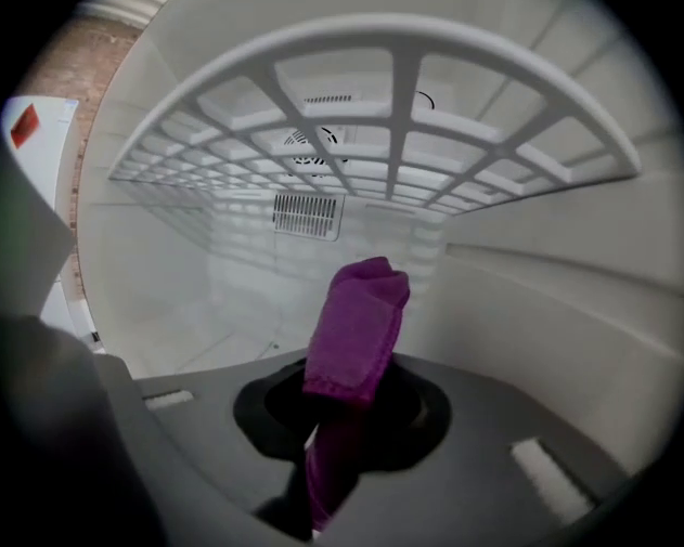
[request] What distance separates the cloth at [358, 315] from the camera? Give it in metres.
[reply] About 0.086 m.
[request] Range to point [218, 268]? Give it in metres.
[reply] I'd say 0.244 m.
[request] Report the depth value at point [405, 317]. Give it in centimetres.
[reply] It's 17.8 cm away.
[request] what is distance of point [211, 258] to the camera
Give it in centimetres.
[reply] 24.4 cm from the camera.
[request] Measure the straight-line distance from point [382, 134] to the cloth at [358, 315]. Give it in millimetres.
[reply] It's about 179 mm.
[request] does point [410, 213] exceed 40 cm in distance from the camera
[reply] no
